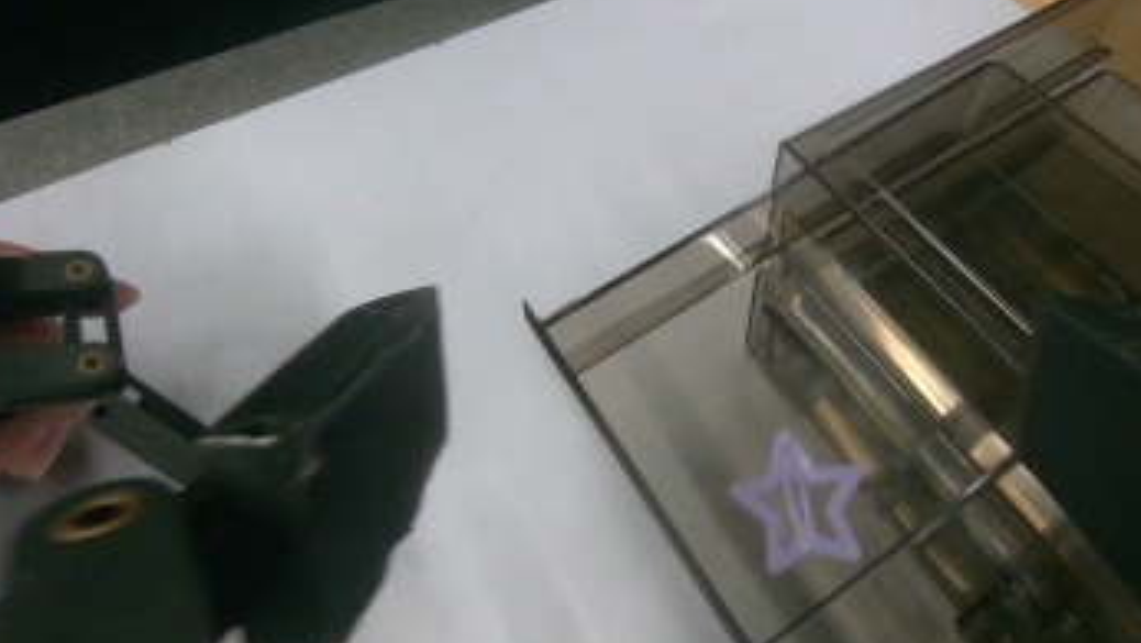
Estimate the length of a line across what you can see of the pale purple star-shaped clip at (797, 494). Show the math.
Physical span ≈ 3.9 cm
Opposite edges: (786, 429), (808, 556)
Span in the image = √((808 - 786)² + (556 - 429)²) = 129 px
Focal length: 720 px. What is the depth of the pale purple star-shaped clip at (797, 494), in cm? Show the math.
Distance = focal length · physical span / span in the image = 720 · 3.9 / 129 = 21.8 cm
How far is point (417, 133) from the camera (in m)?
0.306
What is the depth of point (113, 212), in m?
0.289
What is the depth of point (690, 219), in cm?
27.7
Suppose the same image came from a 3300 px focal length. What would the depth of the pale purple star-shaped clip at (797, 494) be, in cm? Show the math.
Distance = focal length · physical span / span in the image = 3300 · 3.9 / 129 = 99.8 cm
